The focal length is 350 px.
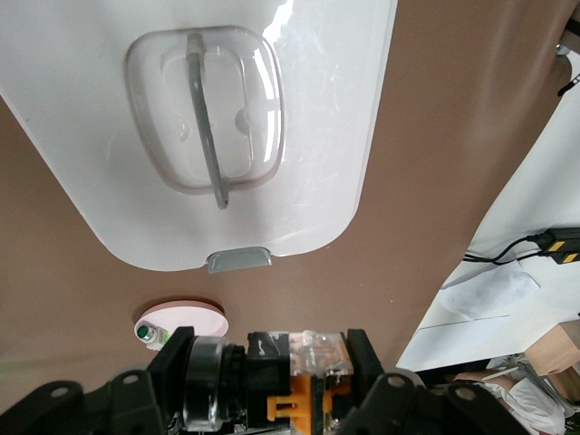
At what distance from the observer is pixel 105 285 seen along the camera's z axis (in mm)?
601

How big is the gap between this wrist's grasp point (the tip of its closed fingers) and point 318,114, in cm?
16.4

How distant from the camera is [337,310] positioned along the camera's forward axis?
31.90 inches

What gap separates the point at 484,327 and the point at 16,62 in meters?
1.244

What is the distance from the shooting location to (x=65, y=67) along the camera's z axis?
7.76 inches

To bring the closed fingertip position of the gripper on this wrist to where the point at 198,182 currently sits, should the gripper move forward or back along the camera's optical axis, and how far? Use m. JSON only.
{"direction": "forward", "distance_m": 0.115}

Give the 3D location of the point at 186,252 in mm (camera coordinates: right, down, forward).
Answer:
(-100, 29, 331)

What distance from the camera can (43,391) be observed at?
0.334 ft

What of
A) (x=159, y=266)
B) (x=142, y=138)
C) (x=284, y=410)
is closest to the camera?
(x=284, y=410)

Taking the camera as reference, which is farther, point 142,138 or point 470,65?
point 470,65

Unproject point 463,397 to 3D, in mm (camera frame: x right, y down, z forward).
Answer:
(49, 51, 101)

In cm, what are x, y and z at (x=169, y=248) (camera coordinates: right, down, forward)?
(-11.3, 2.5, 32.4)

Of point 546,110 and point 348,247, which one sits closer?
point 546,110

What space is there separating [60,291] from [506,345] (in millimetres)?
1408

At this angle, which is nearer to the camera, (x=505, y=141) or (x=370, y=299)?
(x=505, y=141)

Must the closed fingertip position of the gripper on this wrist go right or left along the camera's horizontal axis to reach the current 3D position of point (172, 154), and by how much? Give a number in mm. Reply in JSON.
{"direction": "left", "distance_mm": 77}

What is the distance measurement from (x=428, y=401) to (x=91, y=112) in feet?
0.777

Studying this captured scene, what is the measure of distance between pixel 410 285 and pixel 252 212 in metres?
0.579

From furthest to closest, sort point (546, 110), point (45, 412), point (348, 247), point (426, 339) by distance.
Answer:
point (426, 339)
point (348, 247)
point (546, 110)
point (45, 412)

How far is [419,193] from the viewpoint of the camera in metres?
0.556

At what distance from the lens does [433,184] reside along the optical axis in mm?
545

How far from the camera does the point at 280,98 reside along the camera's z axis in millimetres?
235

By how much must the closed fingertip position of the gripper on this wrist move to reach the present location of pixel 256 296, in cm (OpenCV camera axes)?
(-6.4, 8.9, 54.2)

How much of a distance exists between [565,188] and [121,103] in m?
0.724

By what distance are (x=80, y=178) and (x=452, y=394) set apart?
26.3cm

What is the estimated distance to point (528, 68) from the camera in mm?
414

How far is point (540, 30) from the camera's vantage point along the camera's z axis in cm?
38.1
